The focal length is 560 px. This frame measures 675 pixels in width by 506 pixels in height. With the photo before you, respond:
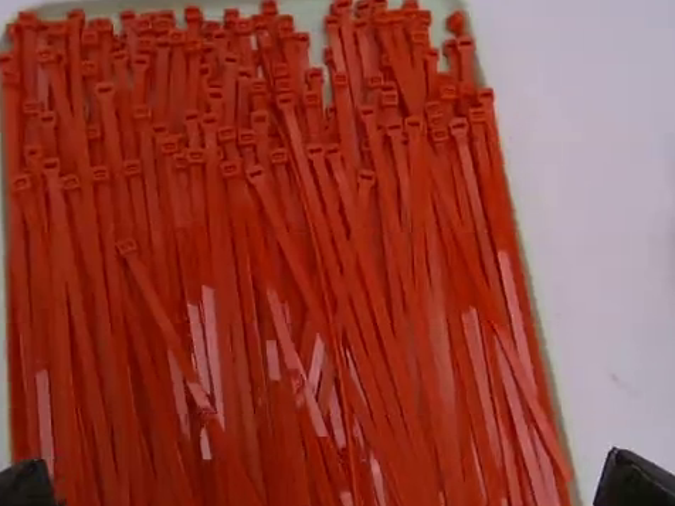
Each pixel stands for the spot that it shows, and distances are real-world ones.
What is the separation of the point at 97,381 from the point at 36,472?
0.180 meters

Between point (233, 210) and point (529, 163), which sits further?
point (529, 163)

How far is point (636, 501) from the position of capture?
3.24 inches

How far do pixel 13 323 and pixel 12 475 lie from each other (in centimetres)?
20.6

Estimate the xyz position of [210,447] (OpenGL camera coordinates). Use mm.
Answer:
(-59, -90, -249)

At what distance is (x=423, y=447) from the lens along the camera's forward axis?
0.857ft

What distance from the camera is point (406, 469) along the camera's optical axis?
0.845 ft

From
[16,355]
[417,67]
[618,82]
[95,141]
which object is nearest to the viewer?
[16,355]

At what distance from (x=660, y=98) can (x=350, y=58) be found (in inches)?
7.41

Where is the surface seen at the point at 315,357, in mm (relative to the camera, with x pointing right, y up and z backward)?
(-11, -51, -265)

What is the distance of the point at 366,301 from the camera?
277 millimetres

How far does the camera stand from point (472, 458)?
0.264 m

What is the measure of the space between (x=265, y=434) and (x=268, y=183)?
12.3 cm

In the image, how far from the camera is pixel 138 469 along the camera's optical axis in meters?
0.244

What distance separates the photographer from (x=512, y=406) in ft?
0.892

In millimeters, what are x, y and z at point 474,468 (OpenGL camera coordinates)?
(66, -104, -263)

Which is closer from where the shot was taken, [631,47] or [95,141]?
[95,141]

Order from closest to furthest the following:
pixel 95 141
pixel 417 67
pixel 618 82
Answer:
pixel 95 141
pixel 417 67
pixel 618 82

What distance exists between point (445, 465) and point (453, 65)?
0.718 feet

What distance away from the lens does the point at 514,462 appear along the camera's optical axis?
26.6 centimetres

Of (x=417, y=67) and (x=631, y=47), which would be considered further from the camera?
(x=631, y=47)

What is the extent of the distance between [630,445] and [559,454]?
0.043 meters

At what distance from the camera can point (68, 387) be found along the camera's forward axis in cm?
24.9
